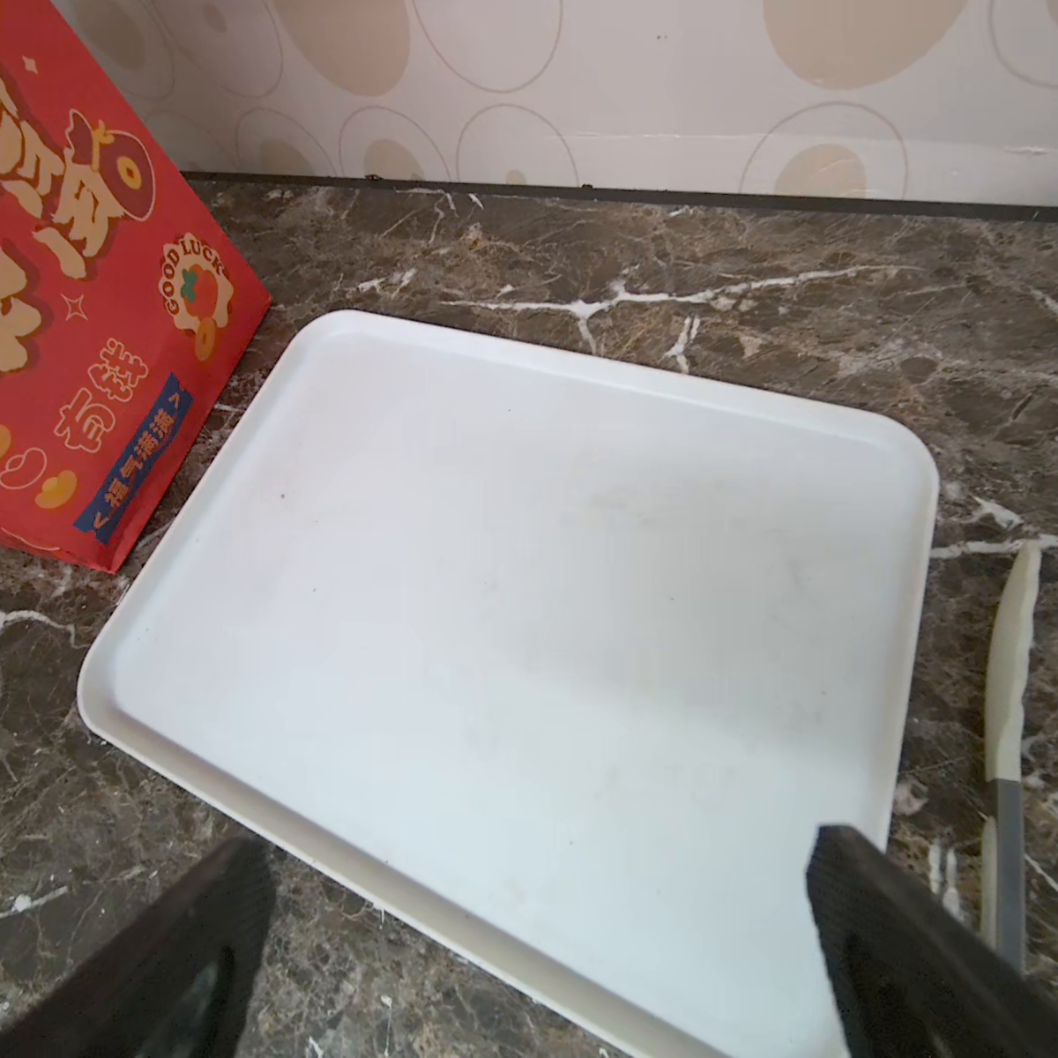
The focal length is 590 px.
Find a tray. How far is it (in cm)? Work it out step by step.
Pixel: (521, 596)
Edges: (117, 607), (898, 764)
Size in pixels = √((898 - 117)² + (764 - 607)²) = 797 px
True size ≈ 38.6 cm
Distance = focal length · true size / size in pixels = 590 · 38.6 / 797 = 28.6 cm
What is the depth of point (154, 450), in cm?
35.8
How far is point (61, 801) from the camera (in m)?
0.299
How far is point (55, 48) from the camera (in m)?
0.279
